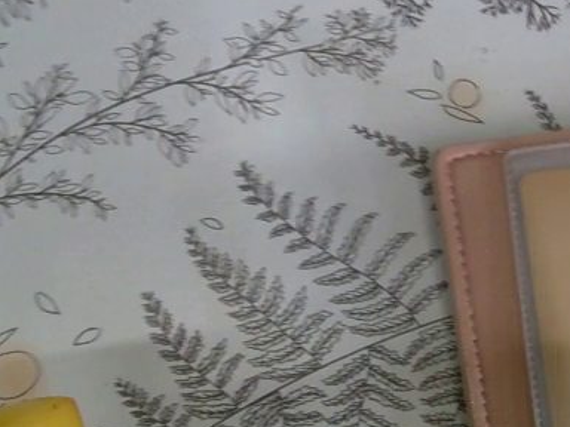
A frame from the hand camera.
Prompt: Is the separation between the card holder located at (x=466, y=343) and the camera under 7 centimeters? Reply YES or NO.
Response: NO

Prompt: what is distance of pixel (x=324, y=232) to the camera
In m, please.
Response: It's roughly 0.138 meters from the lens.

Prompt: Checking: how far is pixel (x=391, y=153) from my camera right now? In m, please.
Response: Roughly 0.137 meters.

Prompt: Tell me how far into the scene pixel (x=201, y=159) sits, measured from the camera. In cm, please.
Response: 14.2 centimeters.

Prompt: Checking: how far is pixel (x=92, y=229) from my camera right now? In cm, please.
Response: Somewhere near 14.4 centimeters.

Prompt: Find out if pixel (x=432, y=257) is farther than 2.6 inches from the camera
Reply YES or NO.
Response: YES

